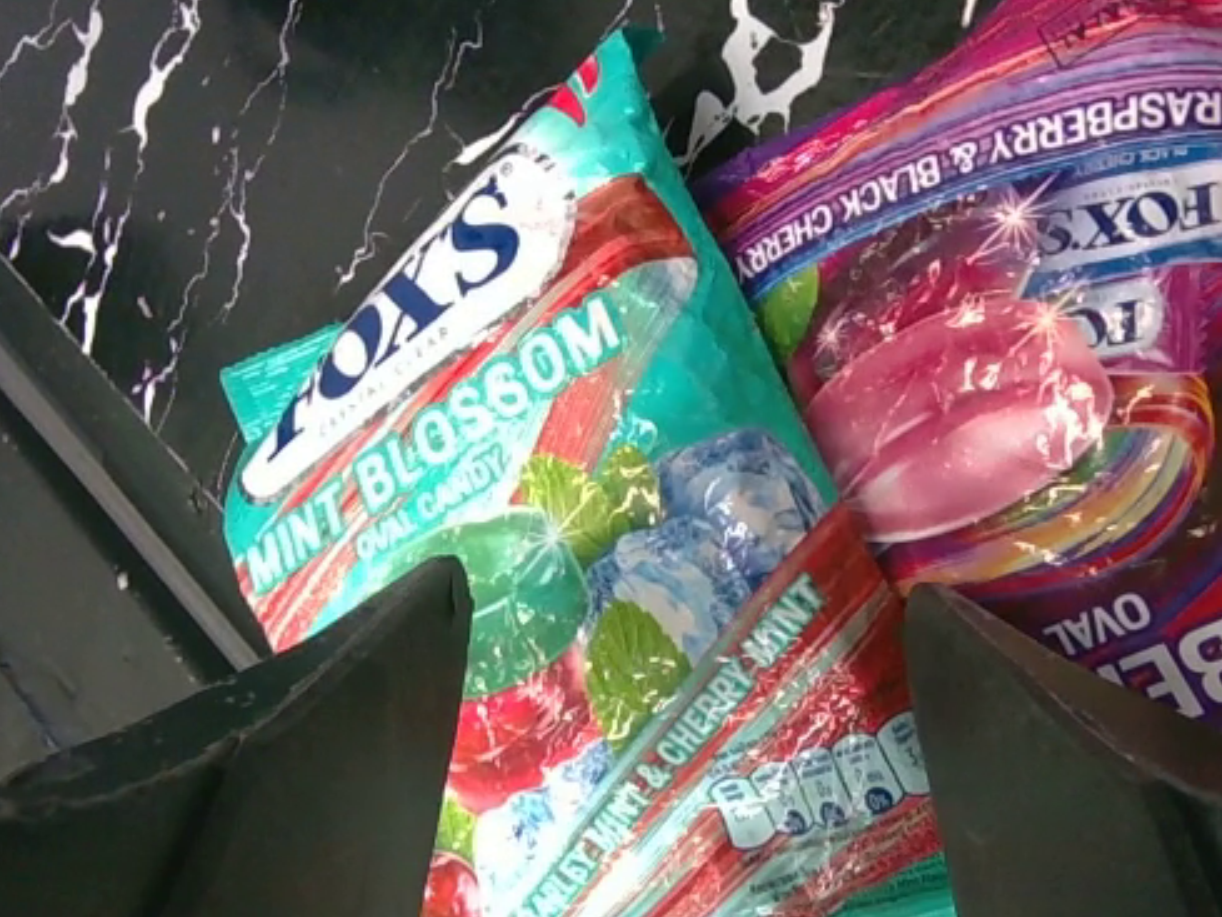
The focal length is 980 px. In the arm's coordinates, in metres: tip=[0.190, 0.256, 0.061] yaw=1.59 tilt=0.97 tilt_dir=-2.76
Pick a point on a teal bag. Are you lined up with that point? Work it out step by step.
Teal bag: pixel (606, 585)
Where the gripper would land if it went straight down: (688, 597)
Gap right in the image ≈ -0.015 m
Gap up in the image ≈ 0.001 m
Image right, in the arm's axes = (cos(yaw), sin(yaw)) = (cos(1.59), sin(1.59)) = (-0.019, 1.000)
Image up, in the arm's axes = (-sin(yaw), cos(yaw)) = (-1.000, -0.019)
Move = gap right × image right + gap up × image up = -0.015 × (-0.019, 1.000) + 0.001 × (-1.000, -0.019) = (-0.001, -0.015) m
Goal = tip + move = (0.190, 0.256) + (-0.001, -0.015) = (0.189, 0.241) m
Length of the move = √((-0.001)² + (-0.015)²) = 0.015 m
Lined up (within 0.02 m)? 0.015 < 0.02, so yes
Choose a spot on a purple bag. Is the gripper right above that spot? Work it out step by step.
Purple bag: pixel (1078, 386)
Where the gripper would land if it went straight down: (688, 597)
Gap right in the image ≈ 0.056 m
Gap up in the image ≈ 0.031 m
Image right, in the arm's axes = (cos(yaw), sin(yaw)) = (cos(1.59), sin(1.59)) = (-0.019, 1.000)
Image up, in the arm's axes = (-sin(yaw), cos(yaw)) = (-1.000, -0.019)
Move = gap right × image right + gap up × image up = 0.056 × (-0.019, 1.000) + 0.031 × (-1.000, -0.019) = (-0.032, 0.055) m
Goal = tip + move = (0.190, 0.256) + (-0.032, 0.055) = (0.158, 0.311) m
Length of the move = √((-0.032)² + 0.055²) = 0.064 m
Lined up (within 0.02 m)? 0.064 ≥ 0.02, so no
